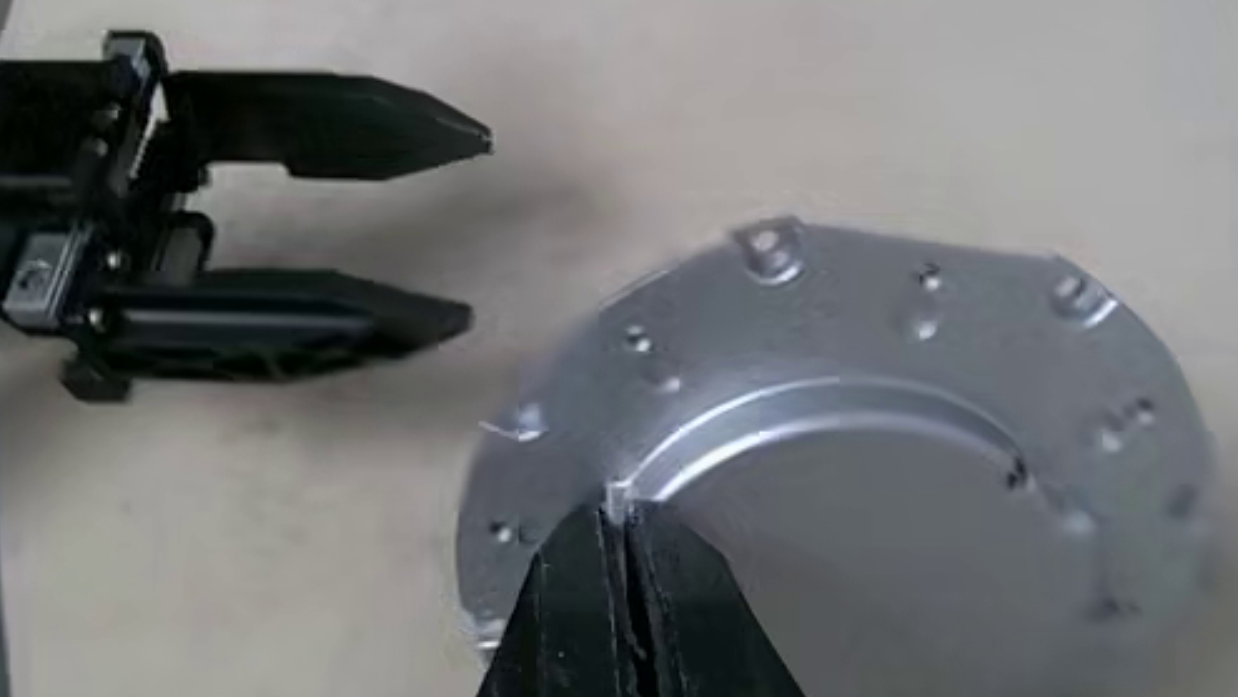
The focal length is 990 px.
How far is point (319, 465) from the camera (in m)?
0.260
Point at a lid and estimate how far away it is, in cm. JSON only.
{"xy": [873, 515], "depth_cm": 10.0}
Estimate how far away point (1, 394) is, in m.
0.321
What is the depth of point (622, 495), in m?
0.102
